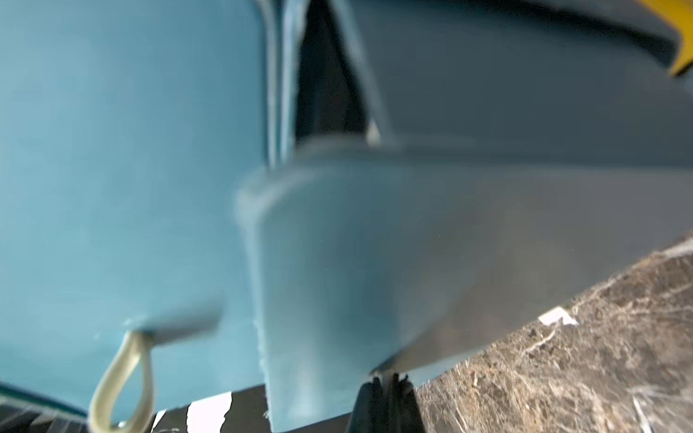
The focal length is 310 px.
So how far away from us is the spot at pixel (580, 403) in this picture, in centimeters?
15.6 cm
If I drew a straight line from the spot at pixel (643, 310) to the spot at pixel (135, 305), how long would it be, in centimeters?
18.5 cm
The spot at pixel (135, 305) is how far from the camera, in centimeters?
7.2 cm
